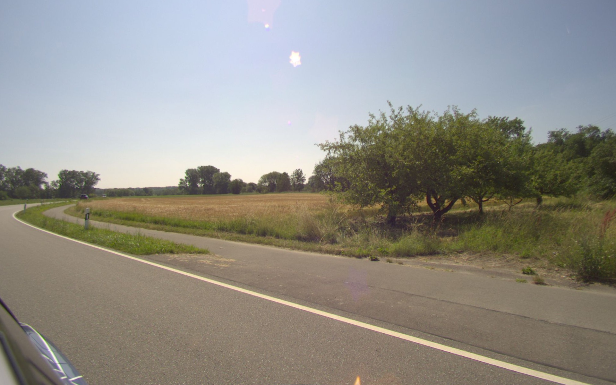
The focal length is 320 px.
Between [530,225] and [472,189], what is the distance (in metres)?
2.59

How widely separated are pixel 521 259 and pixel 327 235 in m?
5.26

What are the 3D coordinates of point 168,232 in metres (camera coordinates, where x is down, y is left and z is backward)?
(1.92, 6.43, -15.31)

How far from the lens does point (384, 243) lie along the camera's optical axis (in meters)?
9.91

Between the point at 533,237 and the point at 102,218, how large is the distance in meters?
27.7

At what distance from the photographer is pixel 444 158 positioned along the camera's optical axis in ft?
48.6

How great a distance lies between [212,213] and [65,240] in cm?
1037

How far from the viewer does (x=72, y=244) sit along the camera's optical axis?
10.5 metres

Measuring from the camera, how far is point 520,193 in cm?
1807

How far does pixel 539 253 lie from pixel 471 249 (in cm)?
163

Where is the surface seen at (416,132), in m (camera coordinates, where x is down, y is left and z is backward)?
(-2.45, -4.85, -13.66)

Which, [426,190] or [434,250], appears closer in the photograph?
[434,250]

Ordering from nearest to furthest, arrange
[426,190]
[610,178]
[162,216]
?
[426,190]
[162,216]
[610,178]

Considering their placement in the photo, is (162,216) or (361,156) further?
(162,216)

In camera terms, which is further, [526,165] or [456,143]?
[526,165]

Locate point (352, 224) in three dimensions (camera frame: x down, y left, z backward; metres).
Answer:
(1.18, -1.82, -11.95)

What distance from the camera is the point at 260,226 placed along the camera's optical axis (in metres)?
12.8

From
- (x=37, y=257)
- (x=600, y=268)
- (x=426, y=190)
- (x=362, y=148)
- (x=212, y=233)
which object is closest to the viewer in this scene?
(x=600, y=268)

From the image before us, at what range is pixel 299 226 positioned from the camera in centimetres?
1259

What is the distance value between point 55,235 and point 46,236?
47cm

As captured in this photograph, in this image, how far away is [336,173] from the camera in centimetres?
1647

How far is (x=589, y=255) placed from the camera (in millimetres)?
6130

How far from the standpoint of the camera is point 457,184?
41.9ft
